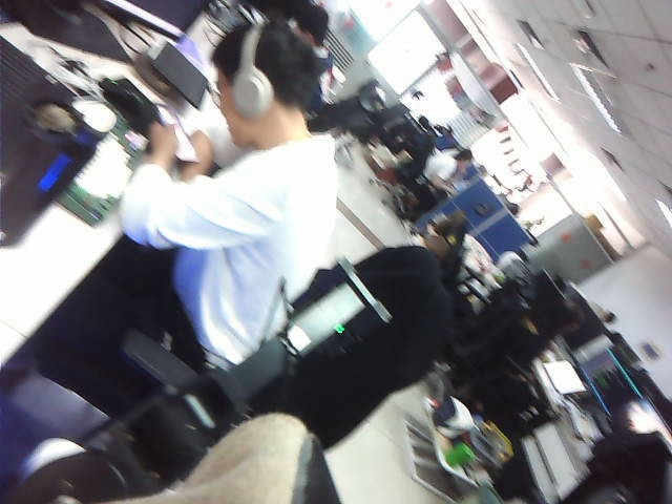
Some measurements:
What's the depth of pixel (444, 270) in this frame, in cm? A rough figure will do. Tell me briefly.
Answer: The estimated depth of pixel (444, 270) from the camera is 417 centimetres.
Is pixel (402, 420) set back farther from the camera than pixel (24, 88)?
Answer: Yes.
depth of pixel (66, 345)
Measure in cm. A rough figure will do. Tell me briefly.
Answer: Relative to the camera, pixel (66, 345) sits at a depth of 95 centimetres.
Which sits closer to the camera, pixel (142, 380) or pixel (77, 242), in this frame? Tell me briefly.
Answer: Out of pixel (142, 380) and pixel (77, 242), closest to the camera is pixel (77, 242).
How far apart are pixel (66, 345) and pixel (225, 228) in real space, point to point, in cm? A rough figure will do. Tell me briefly.
Answer: A string stretched from pixel (66, 345) to pixel (225, 228) would measure 39 centimetres.
At what distance from the camera does pixel (225, 228) appear, in cm? A rough figure will do. Tell me briefly.
Answer: Pixel (225, 228) sits 93 centimetres from the camera.
